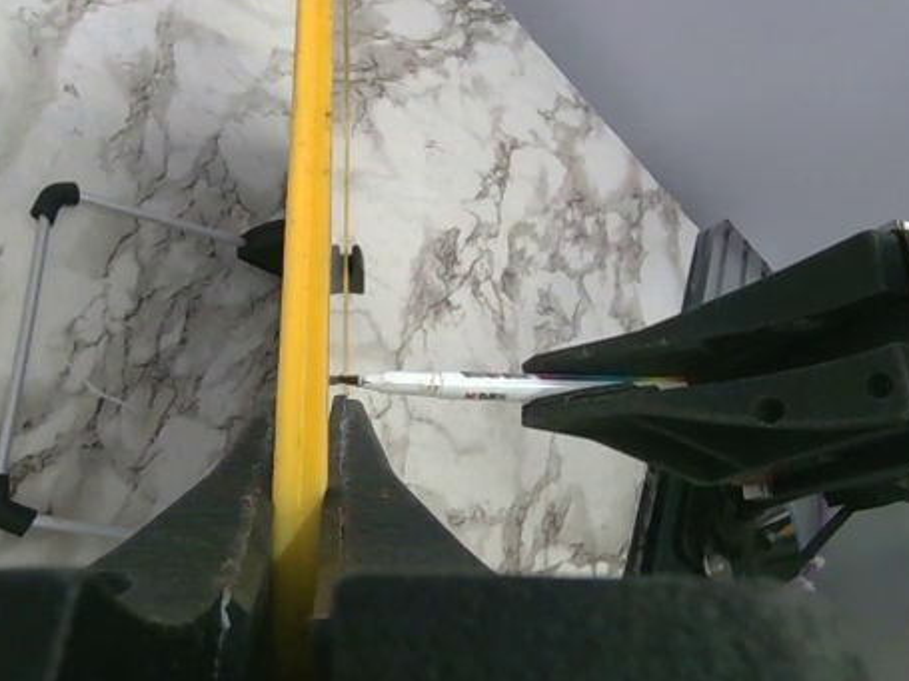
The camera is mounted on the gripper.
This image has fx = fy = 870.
In which lateral direction, left or right, does the marker near 512,388 sit relative to the gripper? Tell me briefly. Relative to the end effector, the marker near 512,388 falls on the right.
How far does the marker near 512,388 lie from the point of view of this shot? Tell me briefly. The marker near 512,388 is at a depth of 31.0 cm.
